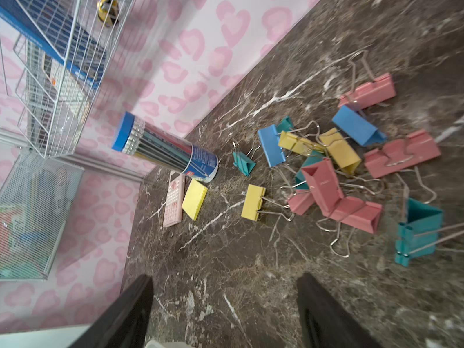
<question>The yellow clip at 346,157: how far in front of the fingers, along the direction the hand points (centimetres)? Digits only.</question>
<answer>13</answer>
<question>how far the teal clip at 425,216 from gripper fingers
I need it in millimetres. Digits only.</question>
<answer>158</answer>
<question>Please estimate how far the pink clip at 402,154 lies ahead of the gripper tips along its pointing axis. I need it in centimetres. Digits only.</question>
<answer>11</answer>
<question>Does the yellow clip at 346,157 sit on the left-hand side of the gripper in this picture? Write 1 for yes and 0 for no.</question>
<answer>0</answer>
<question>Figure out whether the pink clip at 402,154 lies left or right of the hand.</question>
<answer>right</answer>
